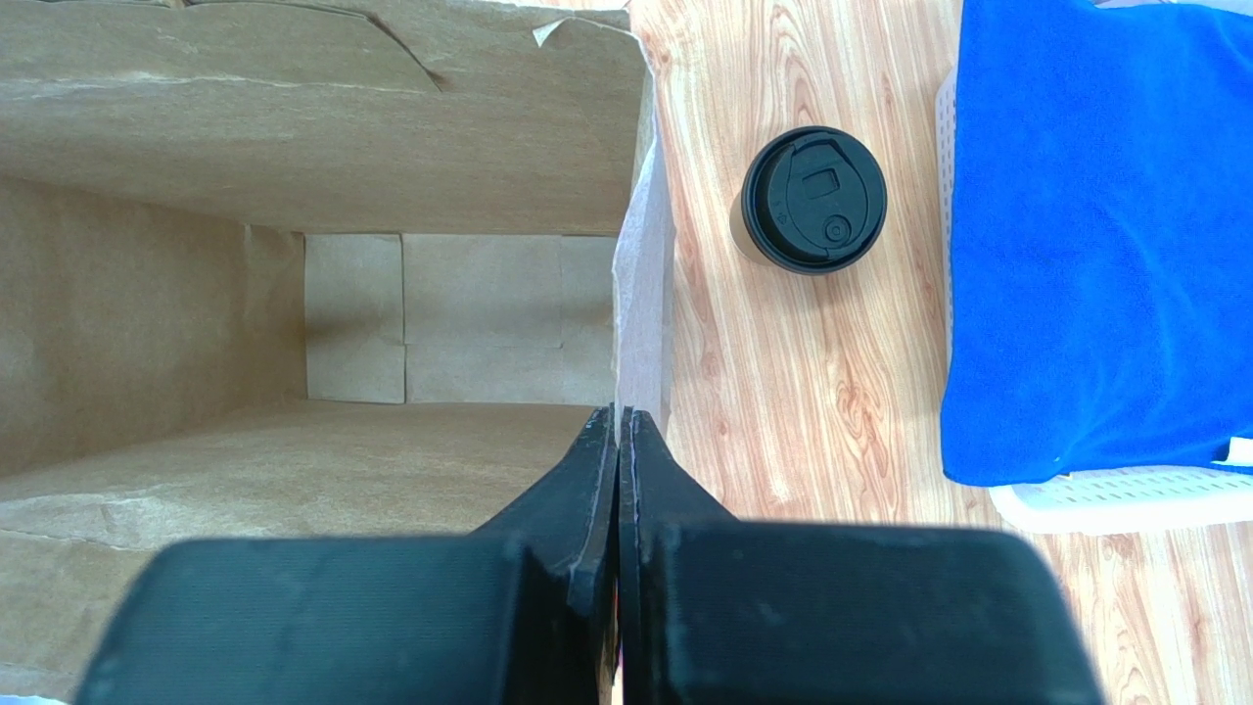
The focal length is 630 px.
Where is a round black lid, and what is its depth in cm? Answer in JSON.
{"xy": [815, 189], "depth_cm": 37.2}
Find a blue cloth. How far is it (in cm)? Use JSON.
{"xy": [1102, 373], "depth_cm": 37.2}
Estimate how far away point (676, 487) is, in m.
0.096
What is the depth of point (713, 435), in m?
0.476
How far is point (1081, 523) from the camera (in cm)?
39.3
